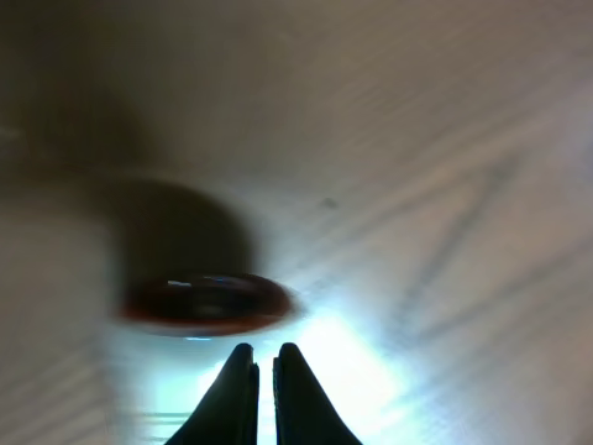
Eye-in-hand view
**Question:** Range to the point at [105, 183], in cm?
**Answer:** About 15.6 cm

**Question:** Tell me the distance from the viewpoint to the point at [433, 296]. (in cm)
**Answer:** About 20.1 cm

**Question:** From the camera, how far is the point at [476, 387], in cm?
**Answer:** About 21.6 cm

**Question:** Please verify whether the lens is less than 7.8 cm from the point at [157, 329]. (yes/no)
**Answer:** No

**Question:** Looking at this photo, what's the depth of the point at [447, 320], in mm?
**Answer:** About 206 mm

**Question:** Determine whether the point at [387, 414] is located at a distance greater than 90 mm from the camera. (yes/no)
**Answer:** Yes

